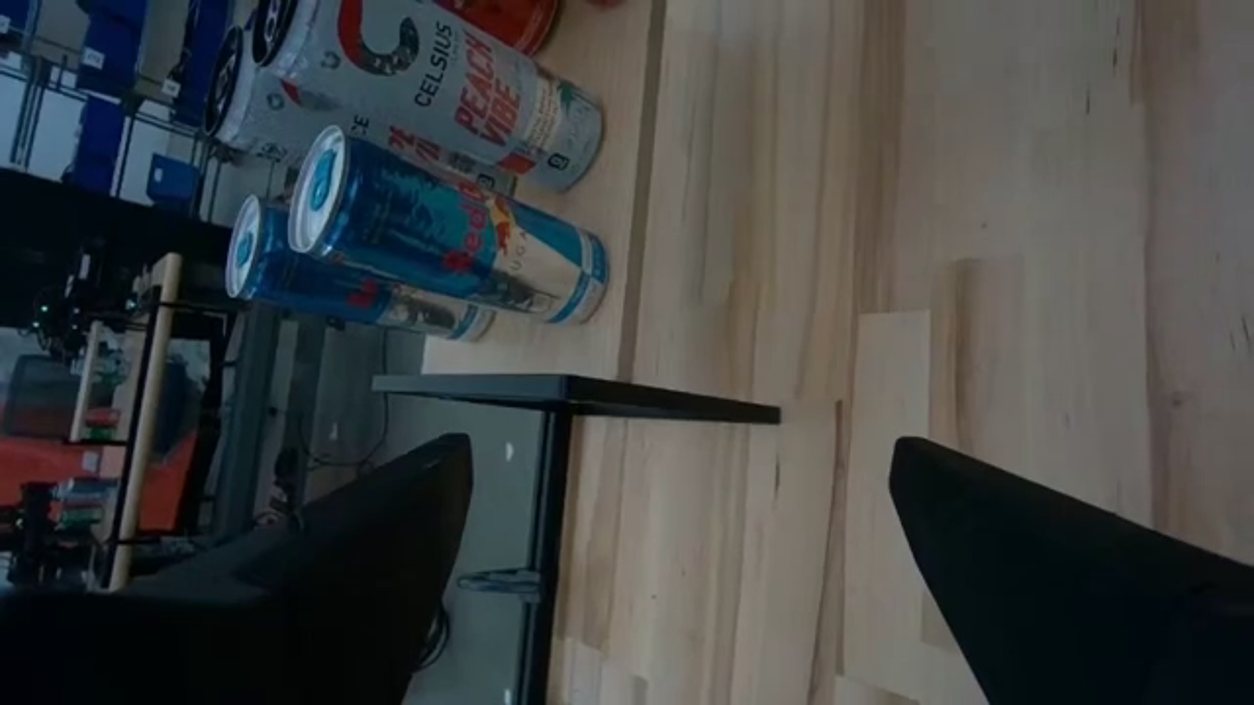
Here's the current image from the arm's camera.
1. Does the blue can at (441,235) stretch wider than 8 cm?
Nope
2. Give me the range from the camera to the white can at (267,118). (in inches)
11.4 in
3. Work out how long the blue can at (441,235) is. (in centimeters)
13.8 cm
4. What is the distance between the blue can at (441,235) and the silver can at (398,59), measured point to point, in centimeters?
7.3 cm
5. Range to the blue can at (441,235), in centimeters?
25.1 cm
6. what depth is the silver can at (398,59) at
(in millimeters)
252 mm
